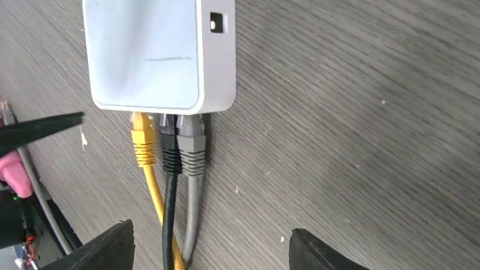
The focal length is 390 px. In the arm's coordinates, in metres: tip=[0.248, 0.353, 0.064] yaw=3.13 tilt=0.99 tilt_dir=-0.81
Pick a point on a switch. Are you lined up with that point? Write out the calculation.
Switch: pixel (154, 47)
Spot straight below the gripper: (285, 208)
Offset right in the picture ≈ -0.063 m
Offset up in the picture ≈ 0.073 m
Picture right, in the arm's axes = (cos(yaw), sin(yaw)) = (cos(3.13), sin(3.13)) = (-1.000, 0.012)
Picture up, in the arm's axes = (-sin(yaw), cos(yaw)) = (-0.012, -1.000)
Move = offset right × picture right + offset up × picture up = -0.063 × (-1.000, 0.012) + 0.073 × (-0.012, -1.000) = (0.062, -0.074) m
Goal = tip + move = (0.248, 0.353) + (0.062, -0.074) = (0.310, 0.279) m
Distance to move = √(0.062² + (-0.074)²) = 0.097 m
Lined up (within 0.02 m)? 0.097 ≥ 0.02, so no
